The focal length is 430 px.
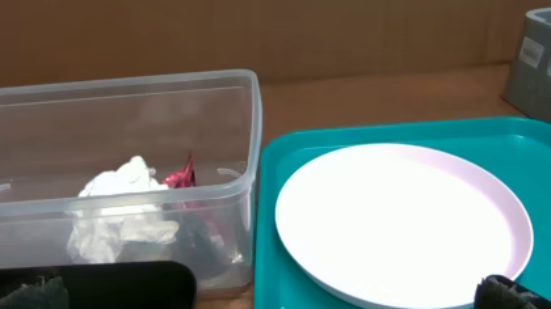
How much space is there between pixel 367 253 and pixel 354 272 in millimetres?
22

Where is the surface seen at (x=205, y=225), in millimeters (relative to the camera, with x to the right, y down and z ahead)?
(-43, 43, 260)

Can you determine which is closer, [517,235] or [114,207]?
[114,207]

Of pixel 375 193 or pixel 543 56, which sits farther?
pixel 543 56

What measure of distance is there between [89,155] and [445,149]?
0.361 metres

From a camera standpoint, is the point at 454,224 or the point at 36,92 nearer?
the point at 454,224

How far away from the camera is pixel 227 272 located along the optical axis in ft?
0.957

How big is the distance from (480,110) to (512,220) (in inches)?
8.79

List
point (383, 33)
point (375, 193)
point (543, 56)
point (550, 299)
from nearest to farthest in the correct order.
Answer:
point (550, 299)
point (375, 193)
point (543, 56)
point (383, 33)

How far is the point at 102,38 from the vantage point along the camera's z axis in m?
0.596

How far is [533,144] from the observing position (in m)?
0.427

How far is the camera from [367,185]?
0.382 m

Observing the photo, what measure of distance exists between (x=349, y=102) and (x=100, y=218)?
0.371m

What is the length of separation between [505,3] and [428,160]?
0.325 m

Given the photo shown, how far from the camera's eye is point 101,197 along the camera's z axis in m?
0.243

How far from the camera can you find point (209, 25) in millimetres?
581

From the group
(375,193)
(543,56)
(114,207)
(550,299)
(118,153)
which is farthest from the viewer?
(543,56)

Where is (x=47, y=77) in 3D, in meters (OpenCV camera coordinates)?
(-0.345, -0.116, 0.636)

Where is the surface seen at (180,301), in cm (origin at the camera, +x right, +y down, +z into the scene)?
(-6.2, 9.6, 28.0)

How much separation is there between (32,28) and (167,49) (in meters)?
0.194

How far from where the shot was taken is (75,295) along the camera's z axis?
279 millimetres

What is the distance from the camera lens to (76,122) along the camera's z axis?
414mm

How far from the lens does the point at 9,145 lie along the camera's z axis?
0.424 meters
